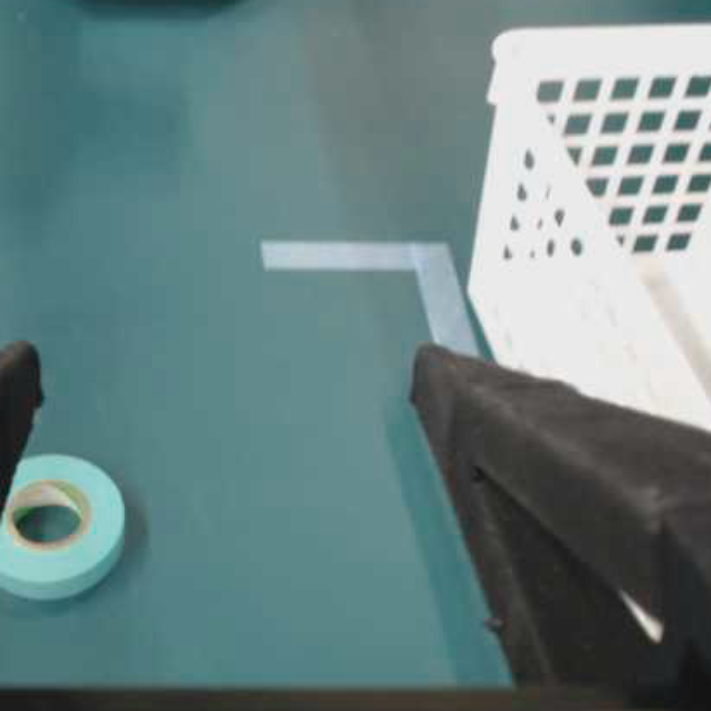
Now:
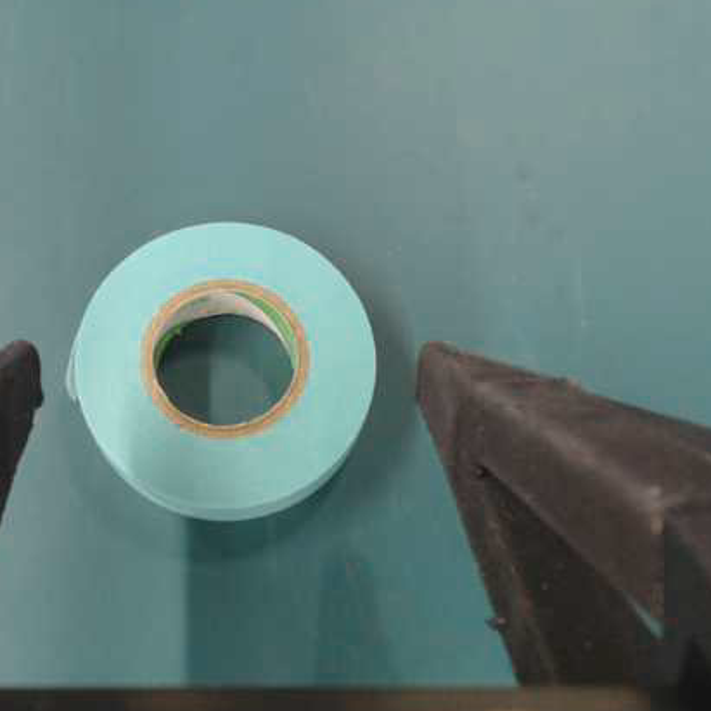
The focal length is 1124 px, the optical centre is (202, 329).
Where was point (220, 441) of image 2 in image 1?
[46, 551]
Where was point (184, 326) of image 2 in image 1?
[28, 509]
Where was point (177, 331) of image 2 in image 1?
[25, 512]
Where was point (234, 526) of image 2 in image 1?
[53, 602]
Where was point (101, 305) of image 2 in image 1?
out of view
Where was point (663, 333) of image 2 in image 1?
[275, 508]
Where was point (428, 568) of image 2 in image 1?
[153, 618]
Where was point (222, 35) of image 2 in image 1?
[55, 377]
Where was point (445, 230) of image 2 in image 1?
[167, 464]
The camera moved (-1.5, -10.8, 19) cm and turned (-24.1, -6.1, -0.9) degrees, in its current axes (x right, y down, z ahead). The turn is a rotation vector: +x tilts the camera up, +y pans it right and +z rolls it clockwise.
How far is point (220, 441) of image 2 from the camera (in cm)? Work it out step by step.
In image 1: (46, 551)
Lens distortion: small
With the camera's turn undone = (46, 551) rotated by (24.1, 6.1, 0.9) degrees = (168, 69)
Disparity in y = 69 - 441 = -372 px
Pixels from centre = 69 - 329 = -260 px
Depth = (focal length × move down - pixels from centre × move ahead) / disparity = (1124 × (-10.8) - (-260) × 19) / (-372) = (-12139.2 - (-4940)) / (-372) = -7199.2 / (-372) = 19.4 cm
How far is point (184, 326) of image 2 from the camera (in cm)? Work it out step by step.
In image 1: (28, 509)
Lens distortion: small
With the camera's turn undone = (28, 509) rotated by (24.1, 6.1, 0.9) degrees = (149, 26)
Disparity in y = 26 - 326 = -300 px
Pixels from centre = 26 - 329 = -303 px
Depth = (focal length × move down - pixels from centre × move ahead) / disparity = (1124 × (-10.8) - (-303) × 19) / (-300) = (-12139.2 - (-5757)) / (-300) = -6382.2 / (-300) = 21.3 cm
